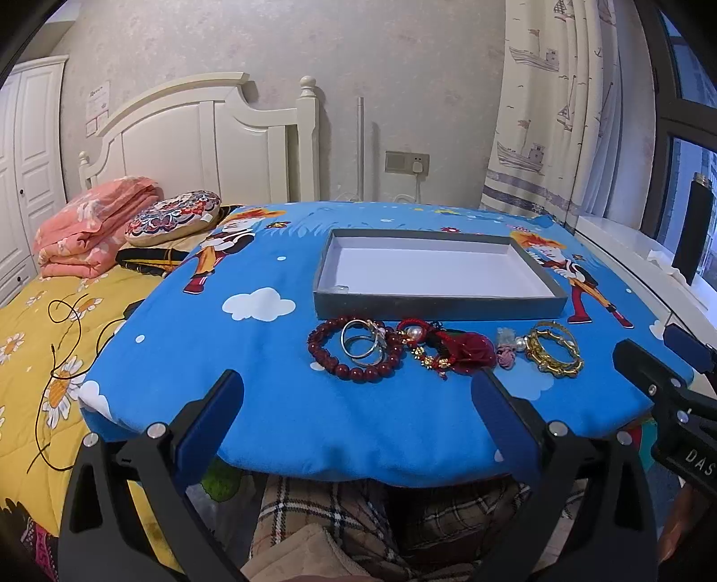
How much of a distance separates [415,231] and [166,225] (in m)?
0.727

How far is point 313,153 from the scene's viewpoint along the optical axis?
0.938 m

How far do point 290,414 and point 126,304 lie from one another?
0.681 m

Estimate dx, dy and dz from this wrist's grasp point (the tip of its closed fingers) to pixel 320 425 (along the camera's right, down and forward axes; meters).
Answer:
(-0.026, 0.057, 0.047)

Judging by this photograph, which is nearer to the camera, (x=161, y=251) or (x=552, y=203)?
(x=552, y=203)

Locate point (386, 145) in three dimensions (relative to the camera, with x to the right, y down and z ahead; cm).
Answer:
(11.2, -58.4, 96.3)

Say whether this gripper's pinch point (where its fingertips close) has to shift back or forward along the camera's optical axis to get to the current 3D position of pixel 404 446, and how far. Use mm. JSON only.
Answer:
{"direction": "forward", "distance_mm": 33}

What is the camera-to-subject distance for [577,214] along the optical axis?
491 millimetres

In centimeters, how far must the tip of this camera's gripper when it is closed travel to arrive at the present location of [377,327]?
11.0

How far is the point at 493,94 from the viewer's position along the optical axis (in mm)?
792

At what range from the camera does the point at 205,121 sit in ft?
2.840

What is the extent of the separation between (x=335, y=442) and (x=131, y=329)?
276 millimetres

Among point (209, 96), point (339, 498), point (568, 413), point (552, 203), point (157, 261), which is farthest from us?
point (209, 96)

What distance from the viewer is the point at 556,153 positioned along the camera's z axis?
1.839ft

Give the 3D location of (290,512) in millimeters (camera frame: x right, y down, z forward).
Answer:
(-73, 236, 224)

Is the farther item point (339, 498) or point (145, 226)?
point (145, 226)

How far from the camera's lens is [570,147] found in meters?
0.458

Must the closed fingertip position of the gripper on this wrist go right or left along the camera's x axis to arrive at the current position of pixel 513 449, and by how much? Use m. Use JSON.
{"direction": "right", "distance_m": 0.050}

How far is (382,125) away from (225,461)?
110.5 centimetres

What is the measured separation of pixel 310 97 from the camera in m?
0.821

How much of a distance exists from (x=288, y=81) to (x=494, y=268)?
103.5 centimetres

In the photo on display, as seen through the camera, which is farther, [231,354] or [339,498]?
[339,498]

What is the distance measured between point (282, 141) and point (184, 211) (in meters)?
0.463

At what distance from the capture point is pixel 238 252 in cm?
40.9

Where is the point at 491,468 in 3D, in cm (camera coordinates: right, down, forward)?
(9.4, 12.2, 15.0)

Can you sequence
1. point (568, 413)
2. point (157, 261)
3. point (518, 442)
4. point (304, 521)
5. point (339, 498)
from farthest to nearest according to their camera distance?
point (157, 261)
point (339, 498)
point (304, 521)
point (568, 413)
point (518, 442)

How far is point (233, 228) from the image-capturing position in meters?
0.482
